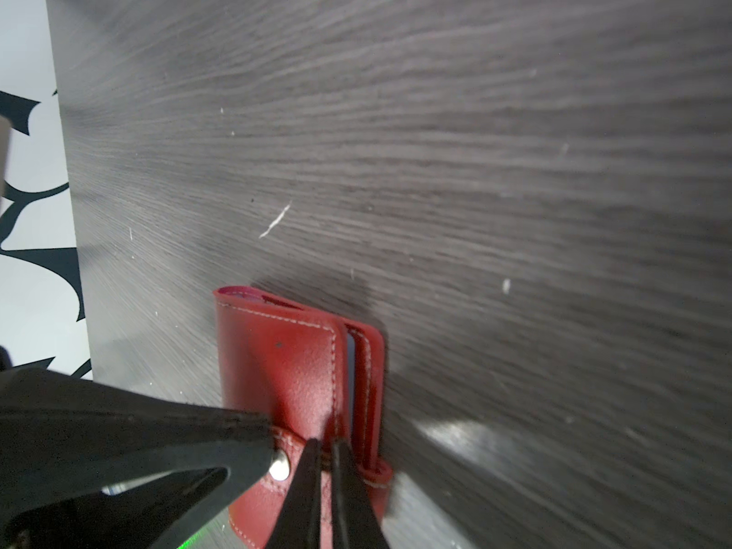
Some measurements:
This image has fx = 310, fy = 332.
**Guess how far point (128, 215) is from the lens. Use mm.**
229 mm.

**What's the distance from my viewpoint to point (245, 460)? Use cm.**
9.1 cm.

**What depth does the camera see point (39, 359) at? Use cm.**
44.0 cm.

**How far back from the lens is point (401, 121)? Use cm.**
8.0 cm.

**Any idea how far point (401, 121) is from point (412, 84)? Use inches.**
0.3 in.

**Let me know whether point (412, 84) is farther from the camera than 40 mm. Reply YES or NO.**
YES.

